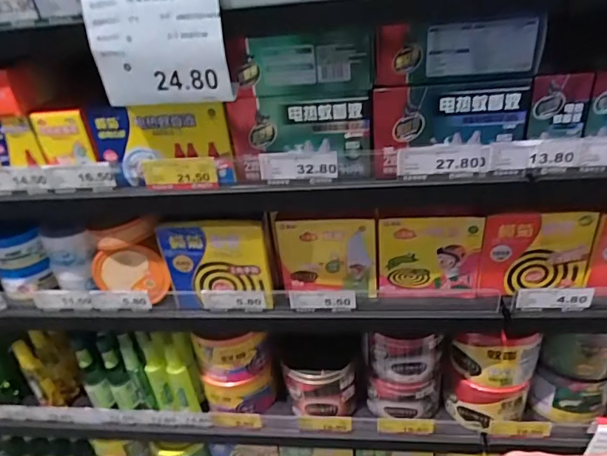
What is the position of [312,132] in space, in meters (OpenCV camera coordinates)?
(0.010, -0.109, 0.545)

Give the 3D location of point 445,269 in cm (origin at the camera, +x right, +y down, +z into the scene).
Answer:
(19.2, 5.7, 64.9)

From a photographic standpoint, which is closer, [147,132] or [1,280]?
[147,132]

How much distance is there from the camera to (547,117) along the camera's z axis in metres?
0.506

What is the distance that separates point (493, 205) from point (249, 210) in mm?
296

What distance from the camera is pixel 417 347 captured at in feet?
2.345

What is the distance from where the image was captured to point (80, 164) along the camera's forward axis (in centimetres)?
58.9

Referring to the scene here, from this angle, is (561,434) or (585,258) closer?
(585,258)

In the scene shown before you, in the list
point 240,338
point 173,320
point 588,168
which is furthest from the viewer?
point 240,338

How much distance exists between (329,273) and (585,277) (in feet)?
1.111

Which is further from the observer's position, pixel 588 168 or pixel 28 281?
pixel 28 281

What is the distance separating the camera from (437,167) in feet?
1.783

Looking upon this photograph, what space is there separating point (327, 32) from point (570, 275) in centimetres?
44.8

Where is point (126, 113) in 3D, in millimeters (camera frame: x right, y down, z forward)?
(-206, -133, 557)

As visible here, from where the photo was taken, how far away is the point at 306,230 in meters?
0.642

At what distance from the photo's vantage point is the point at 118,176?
600 mm

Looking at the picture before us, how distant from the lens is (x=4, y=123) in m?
0.572

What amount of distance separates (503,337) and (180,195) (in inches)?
19.27

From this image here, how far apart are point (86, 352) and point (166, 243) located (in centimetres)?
31.6

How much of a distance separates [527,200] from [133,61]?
465mm

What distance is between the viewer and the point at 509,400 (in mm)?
750

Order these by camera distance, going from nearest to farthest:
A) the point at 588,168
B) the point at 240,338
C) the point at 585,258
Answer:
the point at 588,168
the point at 585,258
the point at 240,338

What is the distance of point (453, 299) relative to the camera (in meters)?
0.666
